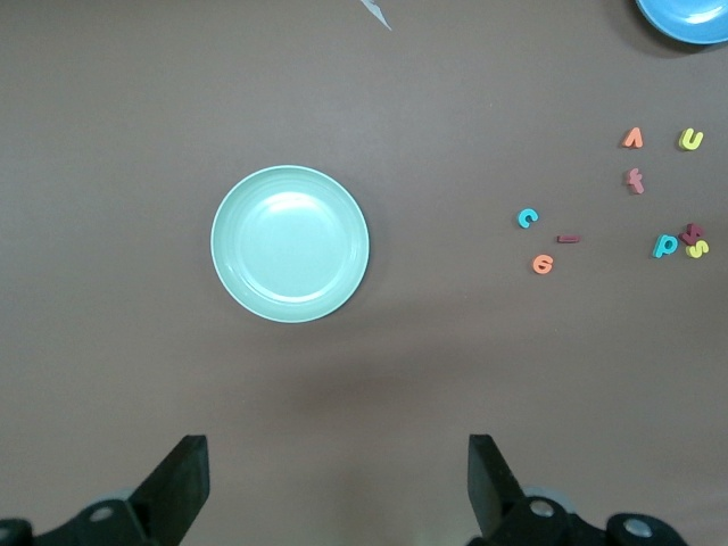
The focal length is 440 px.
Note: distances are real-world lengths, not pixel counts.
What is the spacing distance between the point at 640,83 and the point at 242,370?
2.098 feet

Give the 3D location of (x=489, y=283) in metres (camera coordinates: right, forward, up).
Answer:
(0.163, 0.589, -0.008)

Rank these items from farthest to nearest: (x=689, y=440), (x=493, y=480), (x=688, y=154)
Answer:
1. (x=689, y=440)
2. (x=688, y=154)
3. (x=493, y=480)

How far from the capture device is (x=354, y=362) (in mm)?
600

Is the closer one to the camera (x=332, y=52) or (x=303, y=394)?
(x=332, y=52)

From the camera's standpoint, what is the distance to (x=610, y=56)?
550 mm

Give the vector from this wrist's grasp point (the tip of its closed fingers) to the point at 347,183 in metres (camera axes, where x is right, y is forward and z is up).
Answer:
(-0.015, 0.401, 0.183)

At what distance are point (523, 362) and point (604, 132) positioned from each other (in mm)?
320

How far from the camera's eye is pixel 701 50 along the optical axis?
551 millimetres

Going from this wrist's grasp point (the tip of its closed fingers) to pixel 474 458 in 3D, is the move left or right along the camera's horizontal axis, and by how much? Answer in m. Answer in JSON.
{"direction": "right", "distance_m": 0.045}

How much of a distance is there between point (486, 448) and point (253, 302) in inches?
18.48

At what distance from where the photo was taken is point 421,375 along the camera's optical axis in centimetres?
60.6

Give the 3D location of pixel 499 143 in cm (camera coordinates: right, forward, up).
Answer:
(17.0, 56.3, 17.2)

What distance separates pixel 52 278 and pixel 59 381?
143 millimetres

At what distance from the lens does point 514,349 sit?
1.979ft

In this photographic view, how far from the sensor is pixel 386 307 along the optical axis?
23.25 inches

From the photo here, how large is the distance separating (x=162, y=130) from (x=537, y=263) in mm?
513

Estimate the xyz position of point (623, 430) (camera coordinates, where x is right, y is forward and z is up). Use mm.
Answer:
(367, 625, -218)

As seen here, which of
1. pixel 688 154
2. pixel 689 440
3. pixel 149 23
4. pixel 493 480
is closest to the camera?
pixel 493 480

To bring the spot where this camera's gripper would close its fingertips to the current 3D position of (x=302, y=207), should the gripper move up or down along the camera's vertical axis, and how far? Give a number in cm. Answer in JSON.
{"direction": "up", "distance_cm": 15.2}

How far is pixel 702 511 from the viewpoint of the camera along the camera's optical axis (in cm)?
64.7

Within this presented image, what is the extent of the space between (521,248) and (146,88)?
519 mm

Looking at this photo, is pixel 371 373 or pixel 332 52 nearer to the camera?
pixel 332 52

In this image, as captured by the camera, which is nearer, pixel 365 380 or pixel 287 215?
pixel 287 215

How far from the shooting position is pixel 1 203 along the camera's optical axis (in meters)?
0.559

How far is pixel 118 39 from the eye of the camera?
0.533m

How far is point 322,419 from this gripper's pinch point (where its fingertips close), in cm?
47.0
